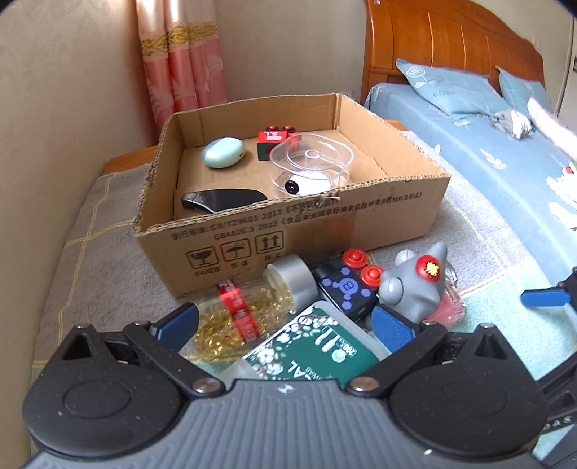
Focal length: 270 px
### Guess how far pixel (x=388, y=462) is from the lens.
35 mm

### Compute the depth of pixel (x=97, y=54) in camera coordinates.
309 mm

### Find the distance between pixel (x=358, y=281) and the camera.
187 mm

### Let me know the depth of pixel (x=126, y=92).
468 mm

